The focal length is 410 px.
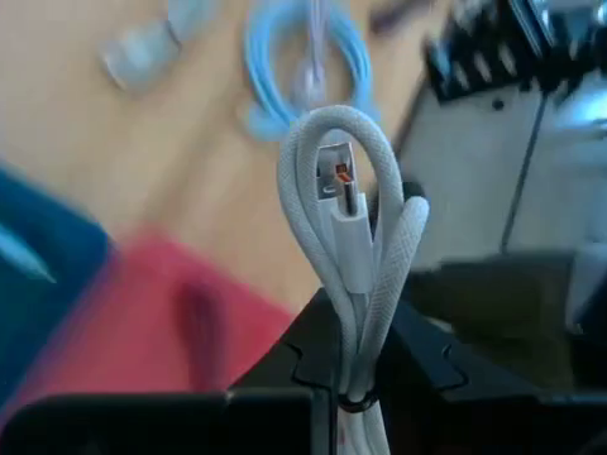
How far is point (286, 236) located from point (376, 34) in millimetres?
242

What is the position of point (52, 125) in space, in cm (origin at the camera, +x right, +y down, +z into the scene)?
(-15.9, -6.5, 26.2)

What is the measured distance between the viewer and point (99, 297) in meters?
0.276

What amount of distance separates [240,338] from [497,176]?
213.5 centimetres

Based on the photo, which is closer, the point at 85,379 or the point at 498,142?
the point at 85,379

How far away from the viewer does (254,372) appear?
64 millimetres

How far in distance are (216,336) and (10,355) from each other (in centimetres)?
13.4

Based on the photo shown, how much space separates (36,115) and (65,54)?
0.044 m

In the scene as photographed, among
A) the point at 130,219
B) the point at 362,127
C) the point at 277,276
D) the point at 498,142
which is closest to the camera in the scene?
the point at 362,127

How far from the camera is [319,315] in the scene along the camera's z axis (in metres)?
0.087

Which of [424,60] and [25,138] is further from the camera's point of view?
[424,60]

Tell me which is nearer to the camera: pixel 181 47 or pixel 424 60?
pixel 181 47

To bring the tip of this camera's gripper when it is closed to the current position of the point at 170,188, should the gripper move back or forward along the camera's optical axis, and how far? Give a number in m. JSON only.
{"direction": "forward", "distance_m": 0.197}

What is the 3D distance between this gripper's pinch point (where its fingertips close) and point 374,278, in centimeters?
2.8

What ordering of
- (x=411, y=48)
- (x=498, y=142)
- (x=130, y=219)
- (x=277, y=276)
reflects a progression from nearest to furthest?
1. (x=130, y=219)
2. (x=277, y=276)
3. (x=411, y=48)
4. (x=498, y=142)

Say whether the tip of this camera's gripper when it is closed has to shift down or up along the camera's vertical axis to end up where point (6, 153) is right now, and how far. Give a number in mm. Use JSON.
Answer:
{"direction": "up", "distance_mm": 65}

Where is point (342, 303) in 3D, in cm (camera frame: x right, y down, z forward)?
(0.8, 1.6, 8.4)

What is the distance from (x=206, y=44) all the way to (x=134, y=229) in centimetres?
15.3

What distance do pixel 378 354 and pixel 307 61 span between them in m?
0.346

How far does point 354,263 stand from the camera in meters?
0.083

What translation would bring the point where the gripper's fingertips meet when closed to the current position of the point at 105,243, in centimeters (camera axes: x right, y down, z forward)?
(-12.8, -1.1, 13.2)

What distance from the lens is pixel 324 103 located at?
389 millimetres

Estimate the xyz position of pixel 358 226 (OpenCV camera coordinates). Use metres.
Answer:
(0.011, 0.000, 0.083)

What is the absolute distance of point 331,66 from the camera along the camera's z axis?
1.296 ft

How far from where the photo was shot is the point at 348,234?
0.083 meters

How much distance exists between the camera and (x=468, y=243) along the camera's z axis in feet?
6.484

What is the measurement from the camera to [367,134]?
80 millimetres
